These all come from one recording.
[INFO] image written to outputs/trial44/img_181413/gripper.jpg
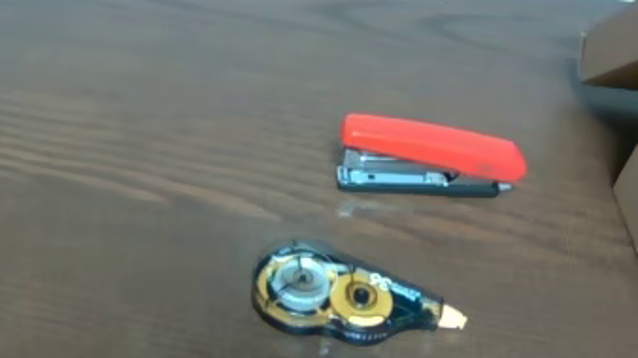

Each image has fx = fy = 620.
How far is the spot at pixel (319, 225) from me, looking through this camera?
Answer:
Approximately 32.8cm.
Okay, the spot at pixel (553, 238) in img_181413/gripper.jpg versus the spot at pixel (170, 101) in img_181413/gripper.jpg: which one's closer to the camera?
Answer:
The spot at pixel (553, 238) in img_181413/gripper.jpg.
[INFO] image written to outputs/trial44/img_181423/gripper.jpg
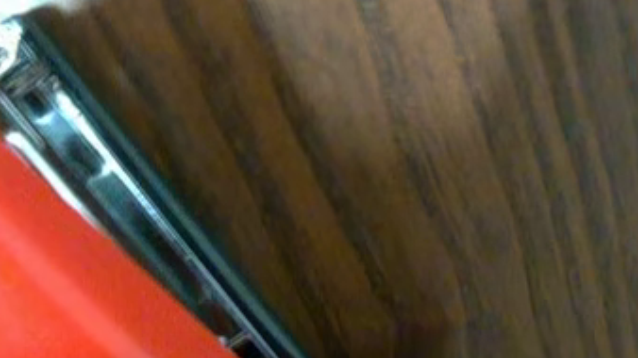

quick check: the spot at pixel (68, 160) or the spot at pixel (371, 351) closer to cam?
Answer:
The spot at pixel (68, 160).
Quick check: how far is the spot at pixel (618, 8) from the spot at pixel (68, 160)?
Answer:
Approximately 7.5cm.
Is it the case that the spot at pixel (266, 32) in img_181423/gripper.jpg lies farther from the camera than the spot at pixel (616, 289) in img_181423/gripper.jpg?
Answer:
Nope.
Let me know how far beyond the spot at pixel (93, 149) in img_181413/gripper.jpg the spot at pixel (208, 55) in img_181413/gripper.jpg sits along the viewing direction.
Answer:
Approximately 9.2cm.
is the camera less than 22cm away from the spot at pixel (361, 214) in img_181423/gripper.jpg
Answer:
Yep.
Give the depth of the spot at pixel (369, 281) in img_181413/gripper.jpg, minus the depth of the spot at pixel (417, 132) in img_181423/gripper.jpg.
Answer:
19.7cm.
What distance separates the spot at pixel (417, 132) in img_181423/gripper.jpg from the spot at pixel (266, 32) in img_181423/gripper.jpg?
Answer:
Approximately 2.5cm.
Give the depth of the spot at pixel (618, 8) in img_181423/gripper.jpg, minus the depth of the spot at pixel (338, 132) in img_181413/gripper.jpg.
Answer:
-30.7cm.
